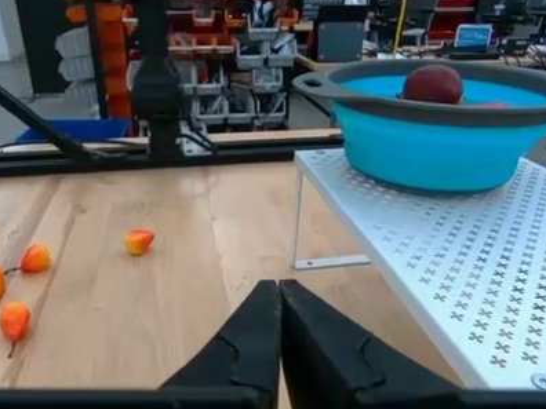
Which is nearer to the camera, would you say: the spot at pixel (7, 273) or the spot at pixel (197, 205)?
spot at pixel (7, 273)
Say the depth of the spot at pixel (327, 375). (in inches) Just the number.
2.6
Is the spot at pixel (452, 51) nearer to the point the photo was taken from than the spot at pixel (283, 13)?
No.
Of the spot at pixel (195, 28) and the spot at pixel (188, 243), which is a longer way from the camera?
spot at pixel (195, 28)
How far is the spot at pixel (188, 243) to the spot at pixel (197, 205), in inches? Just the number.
4.2
